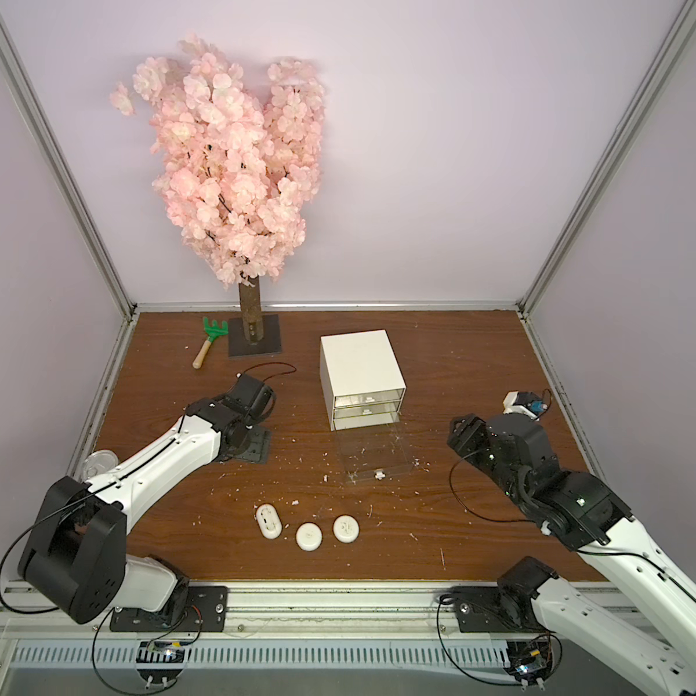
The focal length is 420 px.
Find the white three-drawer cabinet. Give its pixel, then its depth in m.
(362, 380), 0.900 m
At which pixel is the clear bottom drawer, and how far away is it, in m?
(366, 455), 0.939 m
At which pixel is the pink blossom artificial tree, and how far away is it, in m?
(239, 176), 0.671 m
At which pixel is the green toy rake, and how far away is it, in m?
(213, 330), 1.179 m
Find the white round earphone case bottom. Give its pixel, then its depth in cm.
(309, 536), 81.5 cm
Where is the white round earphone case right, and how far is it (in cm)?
(346, 526), 81.9 cm
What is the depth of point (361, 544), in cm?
81.8
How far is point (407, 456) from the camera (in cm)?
93.4
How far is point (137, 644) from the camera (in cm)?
72.8
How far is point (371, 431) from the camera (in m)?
0.966
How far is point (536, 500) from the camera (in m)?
0.514
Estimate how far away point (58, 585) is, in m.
0.430
